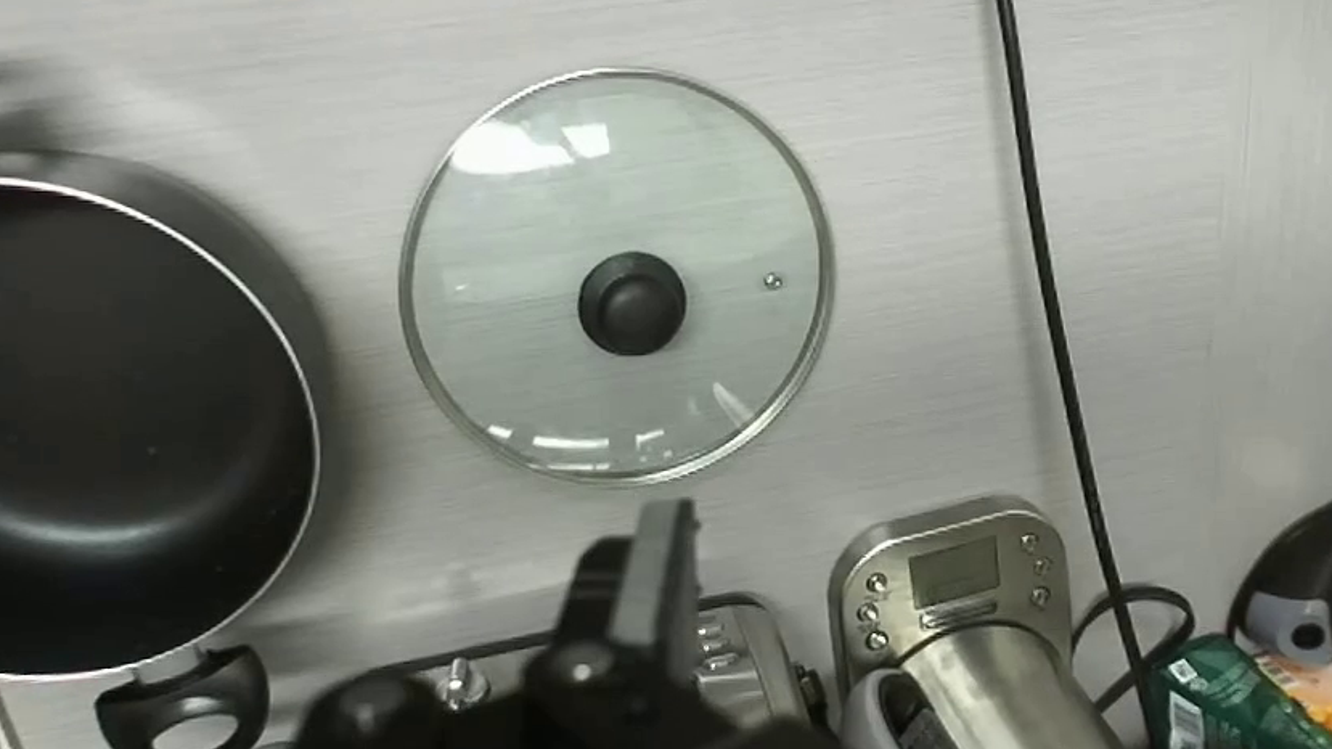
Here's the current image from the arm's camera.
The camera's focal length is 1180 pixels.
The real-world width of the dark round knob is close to 59 millimeters.
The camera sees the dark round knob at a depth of 639 millimeters.
